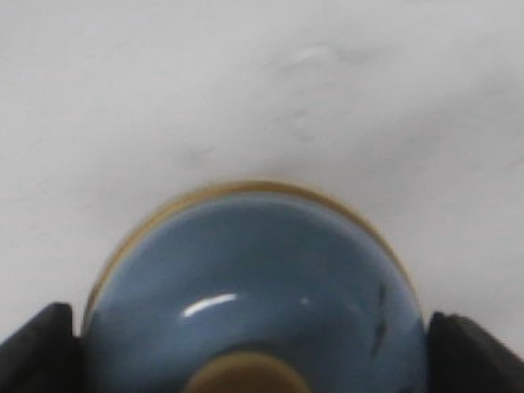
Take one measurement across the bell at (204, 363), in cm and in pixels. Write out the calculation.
Actual size ≈ 5.4 cm
Endpoints: (84, 369), (425, 353)
Size in the image = √((425 - 84)² + (369 - 353)²) = 341 px
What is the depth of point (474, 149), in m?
0.190
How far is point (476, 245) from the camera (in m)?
0.188
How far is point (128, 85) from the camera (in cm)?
19.2
